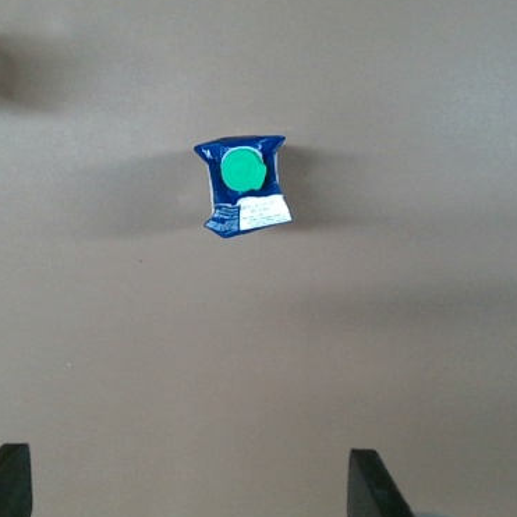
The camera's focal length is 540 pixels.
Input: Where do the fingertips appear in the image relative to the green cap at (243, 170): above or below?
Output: below
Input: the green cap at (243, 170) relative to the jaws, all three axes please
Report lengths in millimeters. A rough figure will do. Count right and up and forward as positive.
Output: [23, 117, 240]
